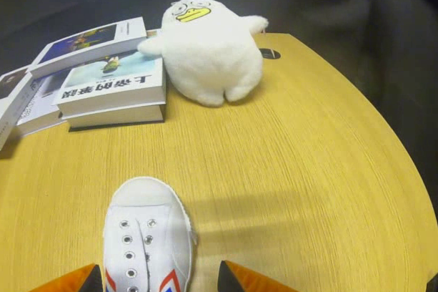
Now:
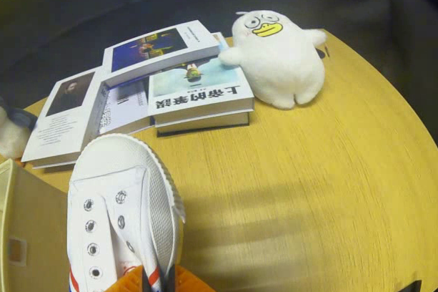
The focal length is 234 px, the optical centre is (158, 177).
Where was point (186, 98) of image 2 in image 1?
[92, 88]
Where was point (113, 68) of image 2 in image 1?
[42, 60]
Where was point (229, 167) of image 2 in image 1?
[127, 166]
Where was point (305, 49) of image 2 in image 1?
[236, 36]
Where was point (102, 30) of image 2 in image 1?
[56, 28]
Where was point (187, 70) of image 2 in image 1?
[108, 62]
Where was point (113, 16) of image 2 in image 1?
[68, 13]
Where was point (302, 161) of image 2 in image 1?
[218, 164]
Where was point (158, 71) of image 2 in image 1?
[81, 64]
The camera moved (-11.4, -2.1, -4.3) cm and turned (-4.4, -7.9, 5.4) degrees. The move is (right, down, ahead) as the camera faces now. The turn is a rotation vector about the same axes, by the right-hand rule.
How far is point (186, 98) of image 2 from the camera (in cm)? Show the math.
Match in image 1: (92, 88)
Lens distortion: too large to triangulate
Depth by eye ≈ 35.9 cm
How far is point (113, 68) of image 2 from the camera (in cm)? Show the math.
Match in image 1: (42, 60)
Lens distortion: too large to triangulate
Depth by eye ≈ 42.5 cm
